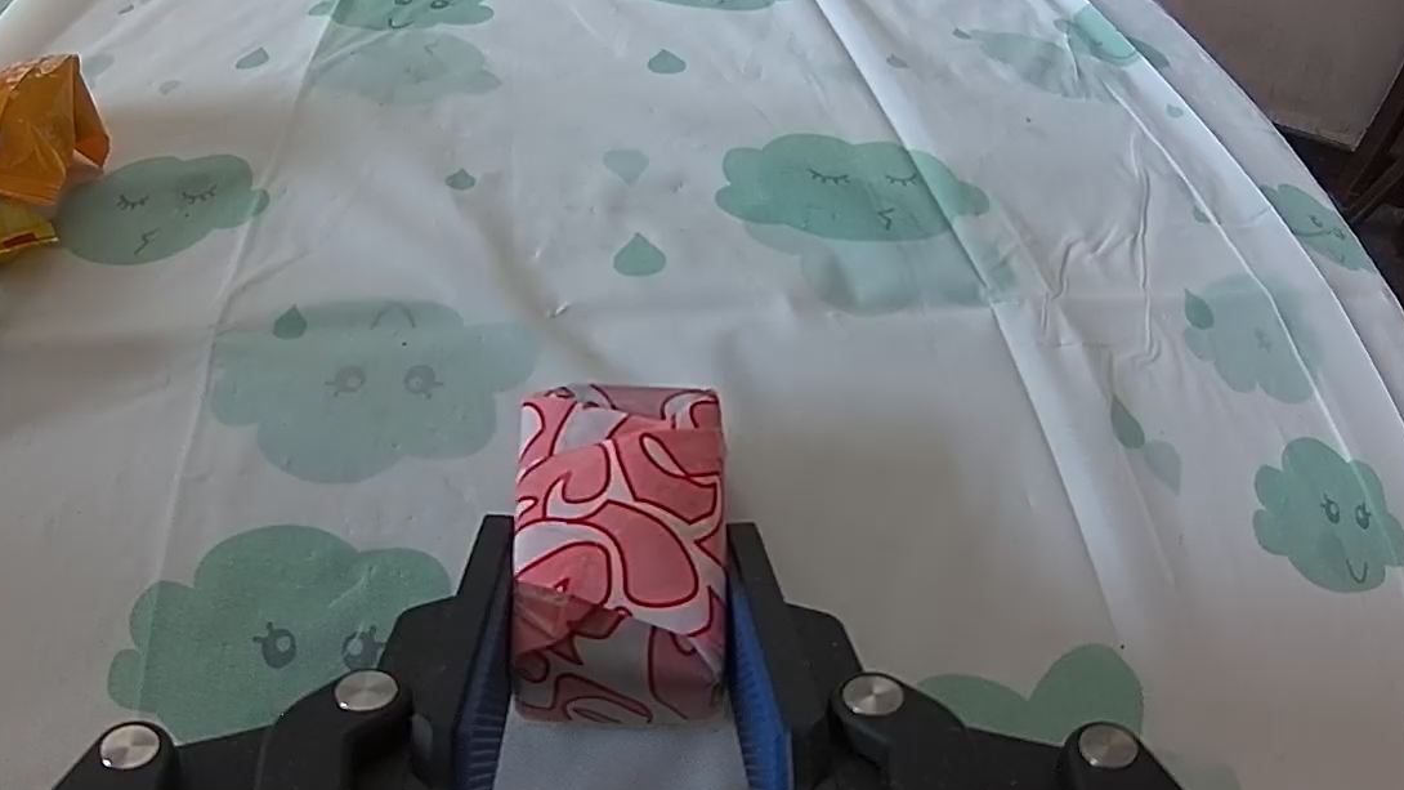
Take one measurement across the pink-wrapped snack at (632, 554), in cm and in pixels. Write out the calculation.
Physical span ≈ 2.9 cm
Edge pixels: (513, 553), (725, 556)
Apparent span = √((725 - 513)² + (556 - 553)²) = 212 px
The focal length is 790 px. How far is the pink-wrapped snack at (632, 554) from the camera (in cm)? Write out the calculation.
Depth = focal length · physical span / apparent span = 790 · 2.9 / 212 = 10.8 cm
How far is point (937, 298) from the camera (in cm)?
17.1
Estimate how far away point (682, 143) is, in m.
0.203
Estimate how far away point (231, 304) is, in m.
0.162
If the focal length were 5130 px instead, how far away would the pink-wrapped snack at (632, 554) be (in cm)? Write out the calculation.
Depth = focal length · physical span / apparent span = 5130 · 2.9 / 212 = 70.2 cm
